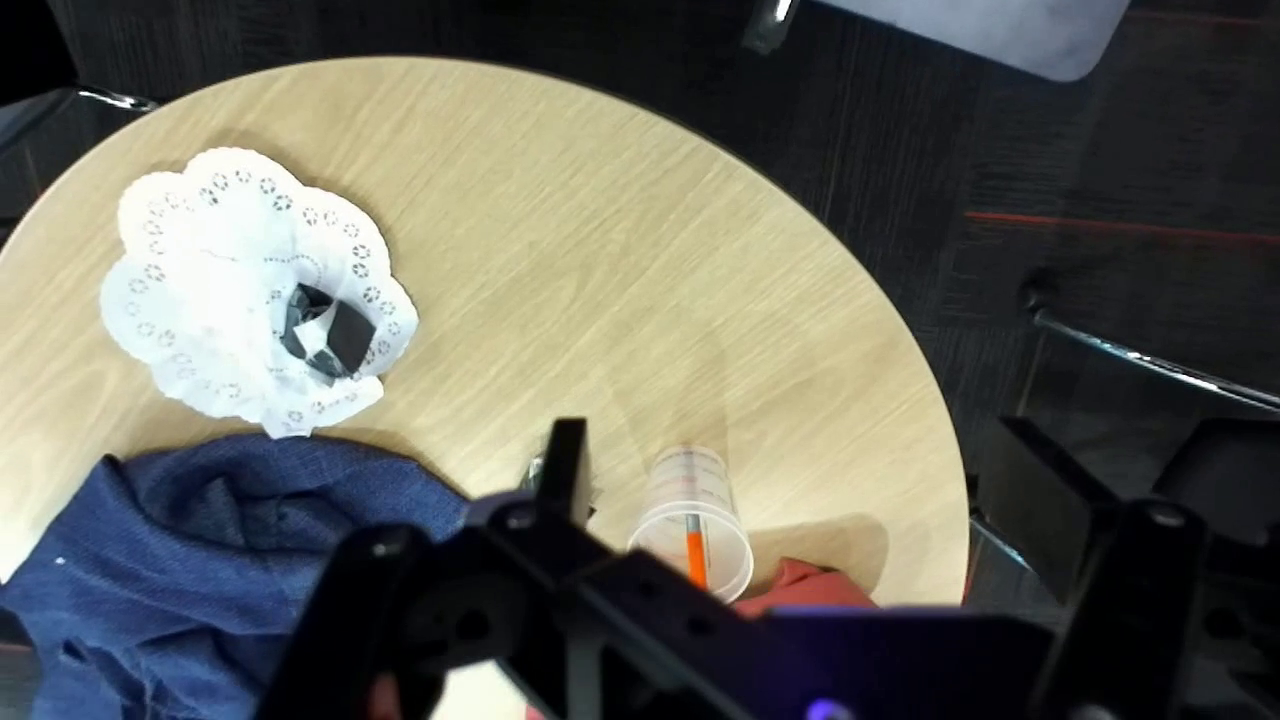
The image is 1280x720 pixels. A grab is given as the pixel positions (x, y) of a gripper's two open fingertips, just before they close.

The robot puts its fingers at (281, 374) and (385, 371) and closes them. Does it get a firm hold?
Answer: No

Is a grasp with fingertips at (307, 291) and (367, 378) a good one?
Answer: Yes

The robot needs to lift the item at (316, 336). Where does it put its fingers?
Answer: [[284, 306], [370, 374]]

